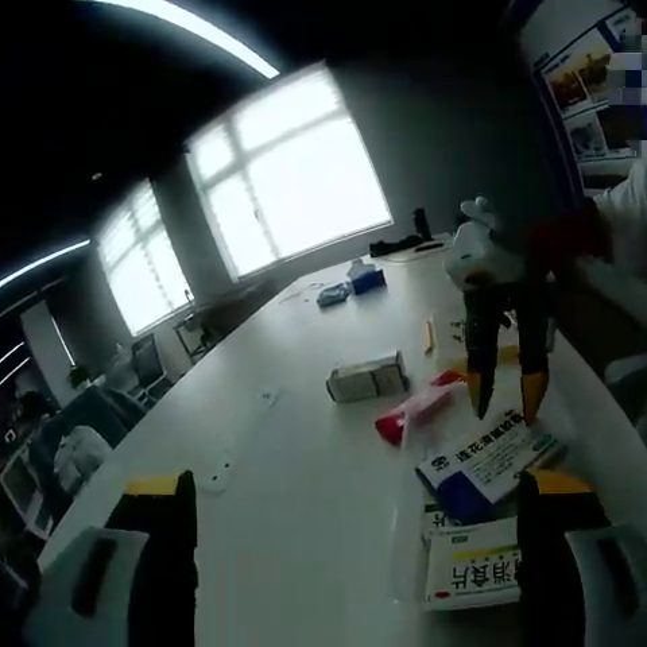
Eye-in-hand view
The position of the grey-white box at (367, 380), relative to the red packet at (406, 411) in the camera's left/right, up/down and forward/back directions, is 0.05m to the left, 0.03m up and 0.08m forward.
In distance from the camera, the red packet at (406, 411) compared with the blue-and-white box at (488, 465) is farther.
Moving the blue-and-white box at (488, 465) over to the grey-white box at (367, 380) requires a horizontal shift in the frame to the left.
